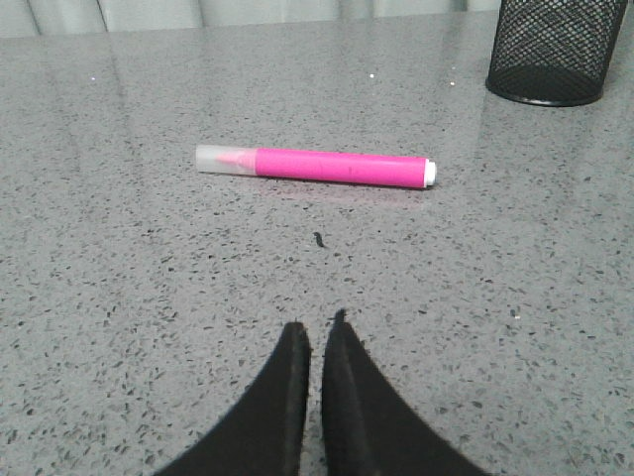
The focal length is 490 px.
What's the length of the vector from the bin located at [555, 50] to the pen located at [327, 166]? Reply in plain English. A straight line from the bin located at [555, 50] to the pen located at [327, 166] would be 194 mm long.
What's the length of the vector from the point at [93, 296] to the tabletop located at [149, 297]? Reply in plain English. A straight line from the point at [93, 296] to the tabletop located at [149, 297] would be 23 mm long.
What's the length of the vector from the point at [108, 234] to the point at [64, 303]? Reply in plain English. A straight line from the point at [108, 234] to the point at [64, 303] would be 47 mm long.
